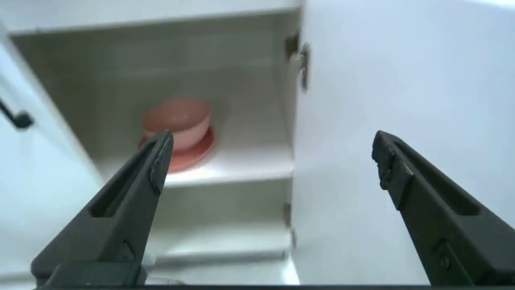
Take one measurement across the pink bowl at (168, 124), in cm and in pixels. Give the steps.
Physical size ≈ 13.8 cm
Edge pixels: (142, 124), (208, 124)
Size in the image = 208 - 142 = 66 px
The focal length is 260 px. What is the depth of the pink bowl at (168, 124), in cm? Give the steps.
Depth = focal length · physical size / size in the image = 260 · 13.8 / 66 = 54.4 cm
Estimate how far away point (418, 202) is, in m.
0.090
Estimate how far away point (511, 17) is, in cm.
10.1
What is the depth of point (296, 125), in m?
0.423
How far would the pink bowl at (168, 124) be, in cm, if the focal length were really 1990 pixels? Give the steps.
Depth = focal length · physical size / size in the image = 1990 · 13.8 / 66 = 416.1 cm
